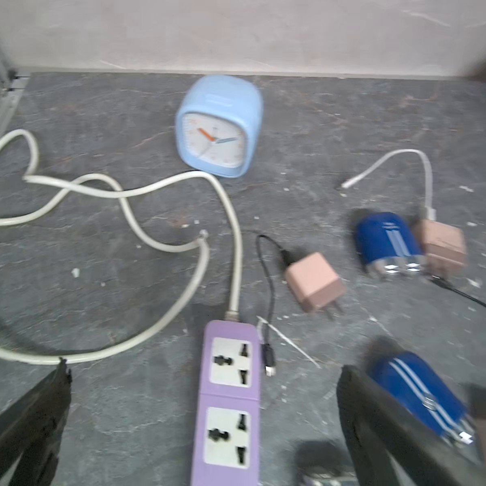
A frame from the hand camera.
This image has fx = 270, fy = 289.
The purple power strip is the target. How far do I shift sideways and vertically to align? Measure in metres.
Approximately 0.022m to the right and 0.123m down.
How far to go forward till I'm level with the purple power strip? Measure in metres.
0.073m along the approach axis.
